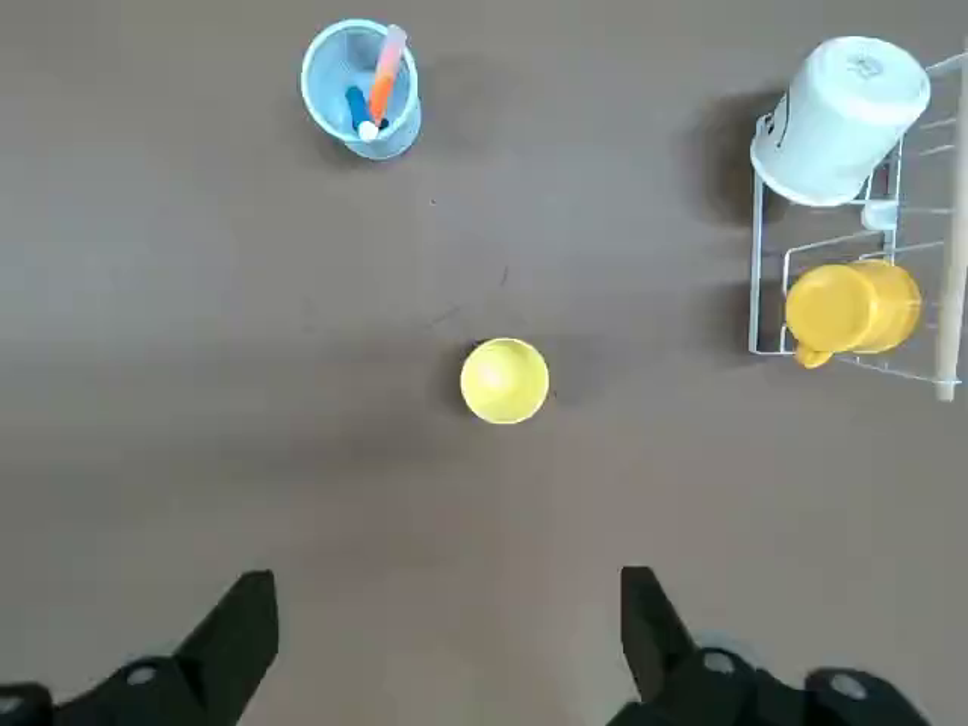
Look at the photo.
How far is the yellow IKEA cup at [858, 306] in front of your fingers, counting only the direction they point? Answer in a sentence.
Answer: Only counting the approach direction, the yellow IKEA cup at [858, 306] is forward of the fingertip plane by 27.5 cm.
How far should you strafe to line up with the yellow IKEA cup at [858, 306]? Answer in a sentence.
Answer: The left/right displacement of the yellow IKEA cup at [858, 306] relative to the tool tip is 27.7 cm to the right.
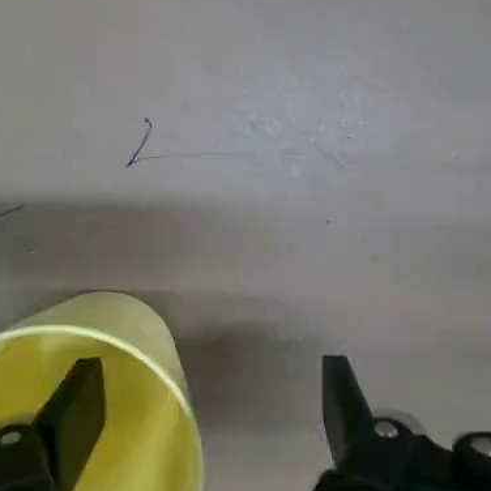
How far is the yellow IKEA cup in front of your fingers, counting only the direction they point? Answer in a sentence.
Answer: Only counting the approach direction, the yellow IKEA cup is forward of the fingertip plane by 1.0 cm.
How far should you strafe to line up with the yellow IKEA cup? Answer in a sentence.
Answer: The left/right displacement of the yellow IKEA cup relative to the tool tip is 2.5 cm to the left.
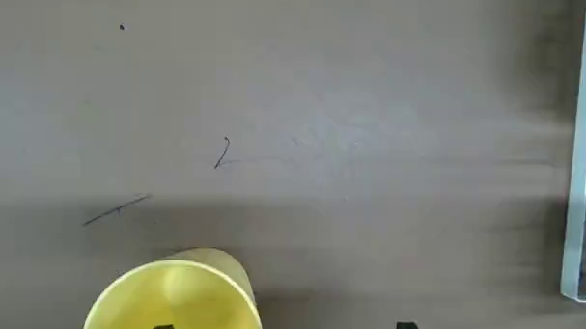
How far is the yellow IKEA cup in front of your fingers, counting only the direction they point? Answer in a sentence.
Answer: Only counting the approach direction, the yellow IKEA cup is forward of the fingertip plane by 8.1 cm.
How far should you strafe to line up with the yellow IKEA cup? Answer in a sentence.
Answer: The left/right displacement of the yellow IKEA cup relative to the tool tip is 6.4 cm to the left.
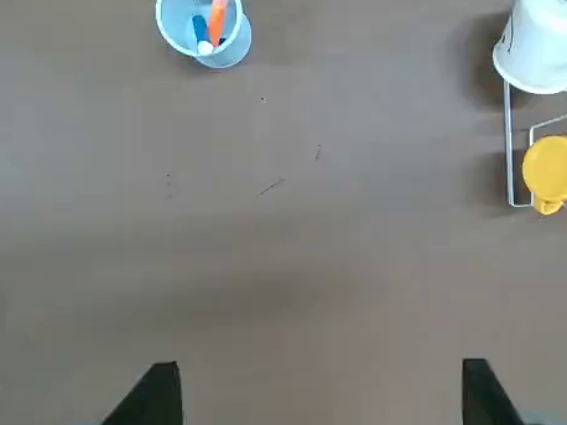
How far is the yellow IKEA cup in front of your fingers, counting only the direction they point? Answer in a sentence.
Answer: Only counting the approach direction, the yellow IKEA cup is forward of the fingertip plane by 32.0 cm.
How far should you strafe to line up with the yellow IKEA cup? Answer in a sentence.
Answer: The left/right displacement of the yellow IKEA cup relative to the tool tip is 21.7 cm to the right.
